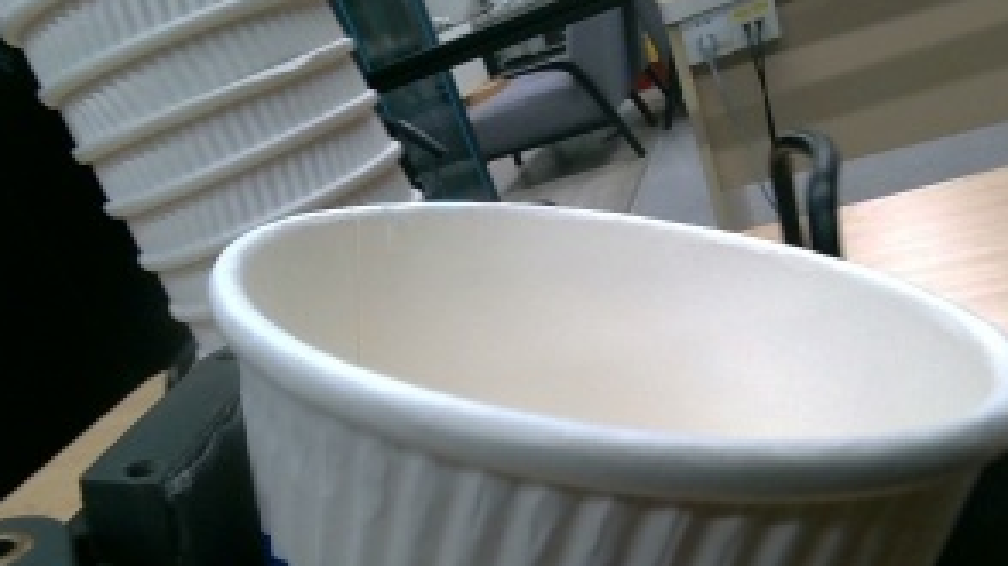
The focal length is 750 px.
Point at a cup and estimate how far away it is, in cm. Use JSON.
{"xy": [612, 492], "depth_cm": 4.5}
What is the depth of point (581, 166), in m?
3.529
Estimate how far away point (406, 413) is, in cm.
4.6
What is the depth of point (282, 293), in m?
0.077
